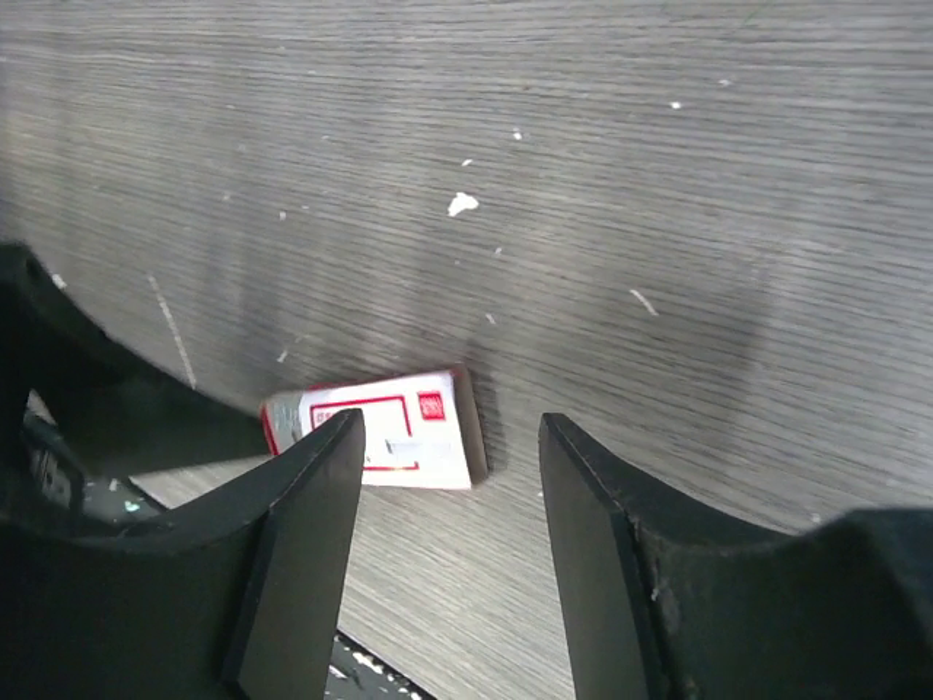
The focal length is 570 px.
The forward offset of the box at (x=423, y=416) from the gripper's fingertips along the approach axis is 1.0 inches.
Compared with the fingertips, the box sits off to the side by 0.4 inches to the left.
